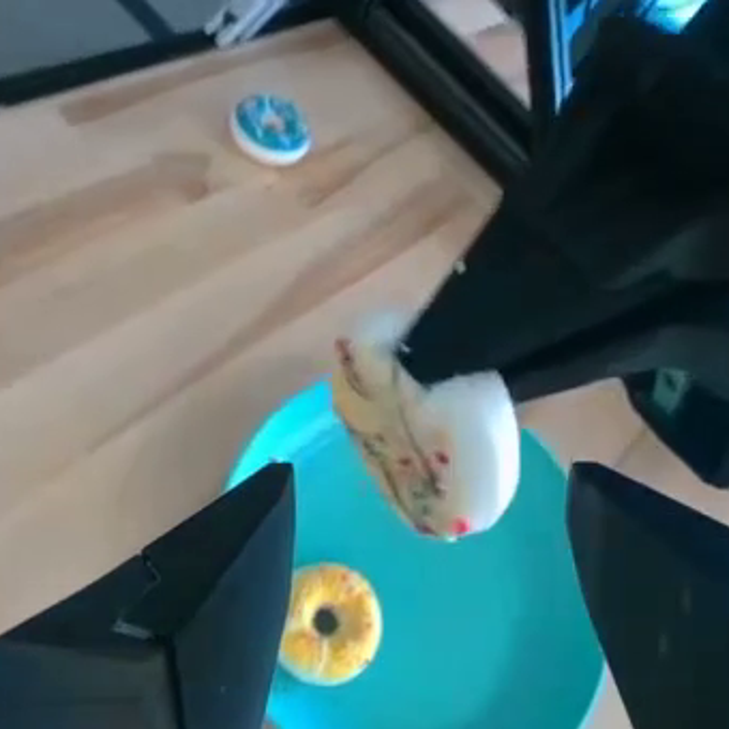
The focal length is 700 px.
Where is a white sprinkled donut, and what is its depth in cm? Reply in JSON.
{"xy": [429, 442], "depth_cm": 13.2}
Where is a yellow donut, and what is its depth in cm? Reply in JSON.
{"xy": [326, 618], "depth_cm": 29.8}
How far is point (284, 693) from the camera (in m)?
0.282
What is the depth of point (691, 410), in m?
0.202
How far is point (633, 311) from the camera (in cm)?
13.9
